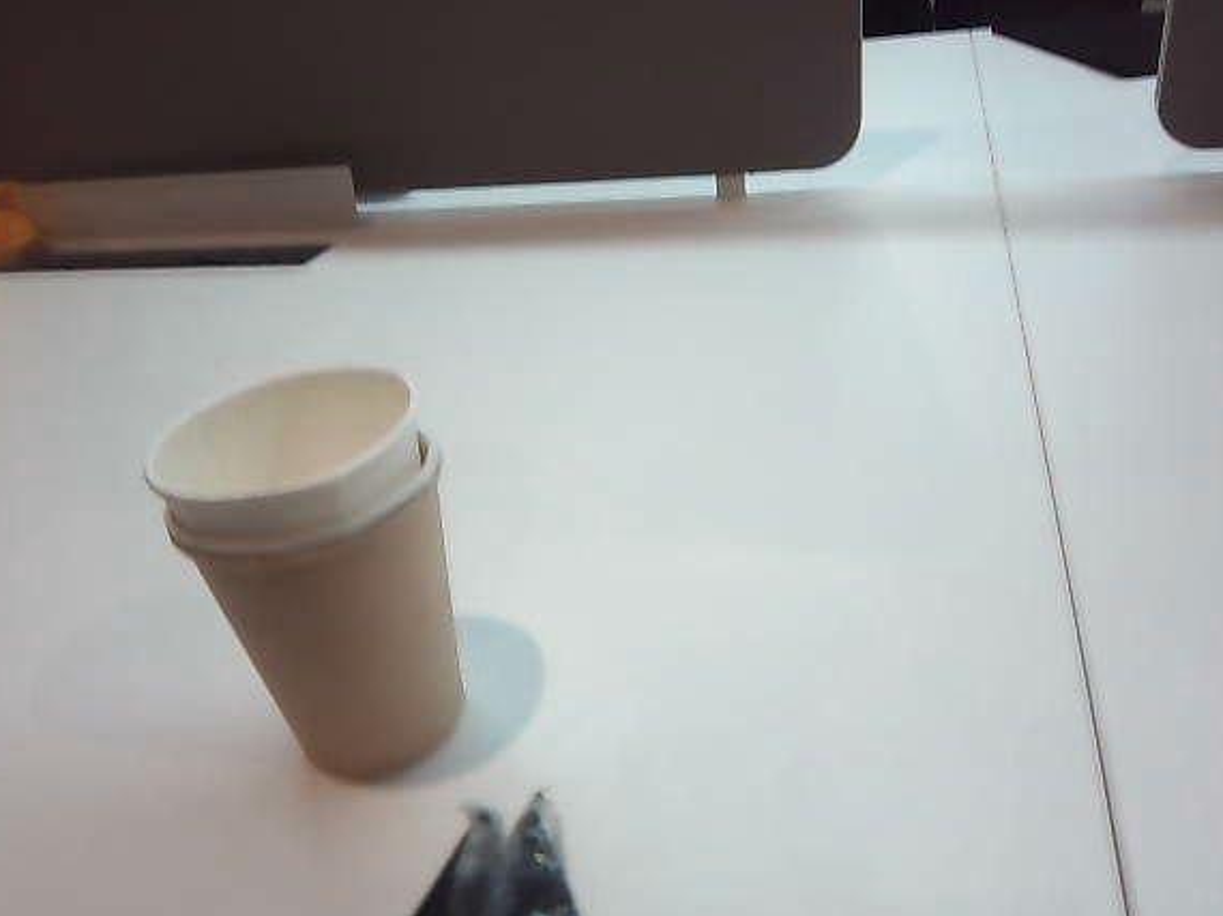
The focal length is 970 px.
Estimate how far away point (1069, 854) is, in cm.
25.0
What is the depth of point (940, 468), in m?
0.41
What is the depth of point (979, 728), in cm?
28.9
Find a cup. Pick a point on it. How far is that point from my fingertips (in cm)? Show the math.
Where the fingertips would meet: at (513, 818), depth ≈ 9.6 cm
Cup: at (299, 483), depth ≈ 24.2 cm
Ahead = object depth − fingertip depth = 24.2 − 9.6 = 14.6 cm
Right of the fingertips ≈ -6.7 cm
Down from the fingertips ≈ -2.6 cm
Distance = √(ahead² + right² + down²) = √(14.6² + (-6.7)² + (-2.6)²) = 16.3 cm
